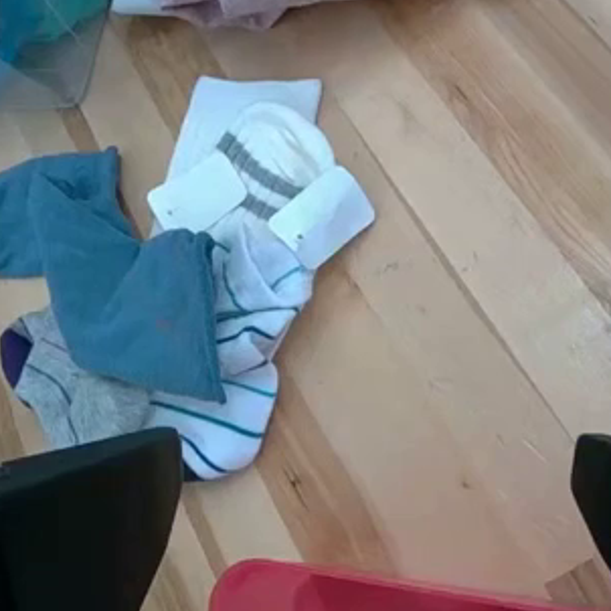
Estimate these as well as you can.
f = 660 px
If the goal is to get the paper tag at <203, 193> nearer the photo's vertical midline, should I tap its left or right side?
Left.
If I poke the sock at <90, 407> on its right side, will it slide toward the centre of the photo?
No.
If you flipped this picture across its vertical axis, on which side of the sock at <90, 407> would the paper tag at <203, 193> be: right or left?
Left.
